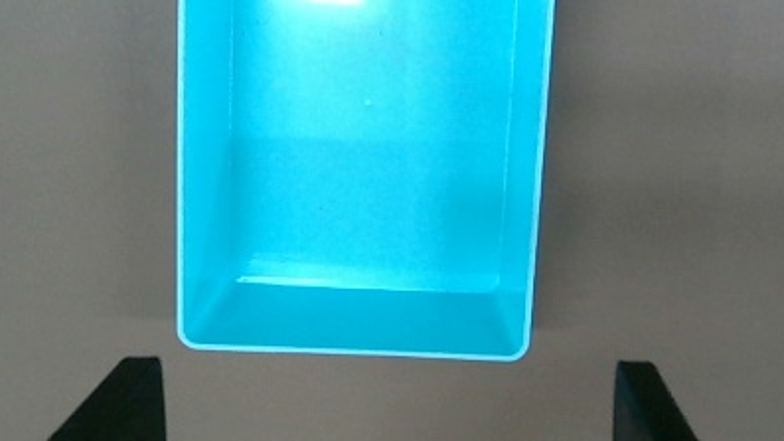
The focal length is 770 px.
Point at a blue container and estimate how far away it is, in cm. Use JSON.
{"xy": [366, 16], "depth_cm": 59.5}
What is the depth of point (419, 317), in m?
0.589
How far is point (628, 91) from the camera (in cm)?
60.8
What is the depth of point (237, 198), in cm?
61.3
